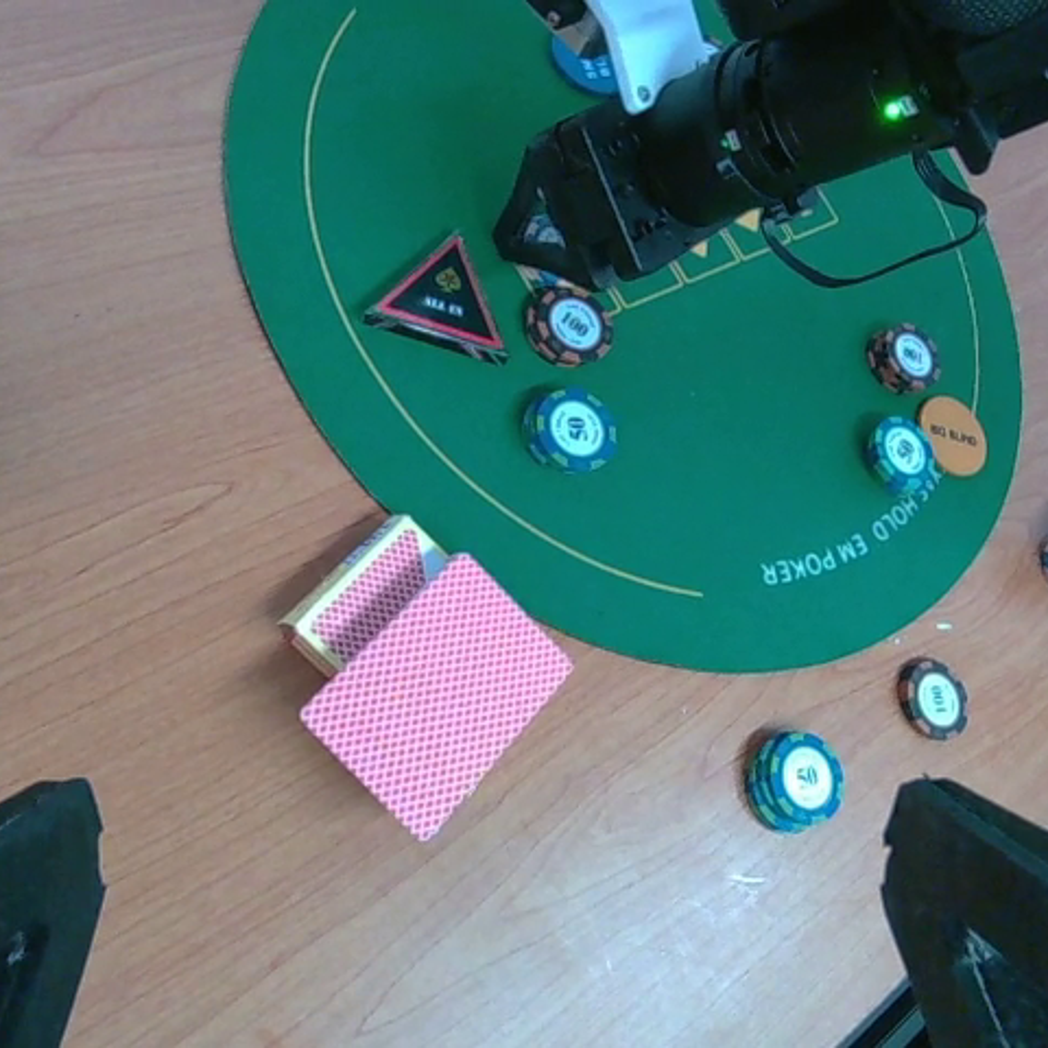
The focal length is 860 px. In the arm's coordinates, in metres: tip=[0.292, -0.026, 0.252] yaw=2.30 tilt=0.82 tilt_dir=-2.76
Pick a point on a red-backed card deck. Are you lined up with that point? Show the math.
Red-backed card deck: at (431, 682)
Going straight down, the gripper lands at: (265, 823)
Error right in the picture ≈ 0.052 m
Error up in the picture ≈ 0.050 m
Picture right, in the arm's axes = (cos(yaw), sin(yaw)) = (cos(2.30), sin(2.30)) = (-0.666, 0.746)
Picture up, in the arm's axes = (-sin(yaw), cos(yaw)) = (-0.746, -0.666)
Move = error right * picture right + error up * picture up = 0.052 * (-0.666, 0.746) + 0.050 * (-0.746, -0.666) = (-0.072, 0.005) m
New position = tip + move = (0.292, -0.026) + (-0.072, 0.005) = (0.220, -0.021) m
Length of the move = sqrt((-0.072)^2 + 0.005^2) = 0.072 m
Lined up (within 0.02 m)? 0.072 >= 0.02, so no
